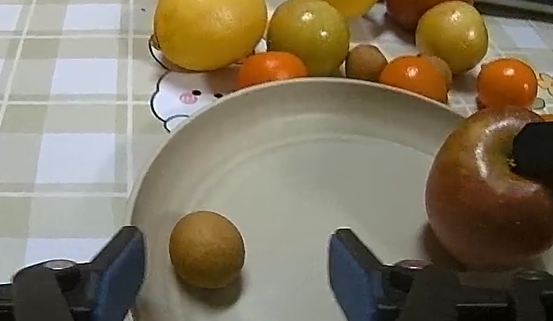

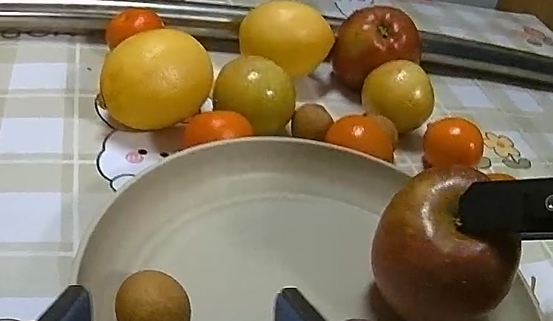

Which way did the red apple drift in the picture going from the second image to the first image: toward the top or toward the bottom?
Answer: Toward the top
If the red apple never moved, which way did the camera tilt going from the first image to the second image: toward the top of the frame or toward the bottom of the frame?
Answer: Toward the top of the frame
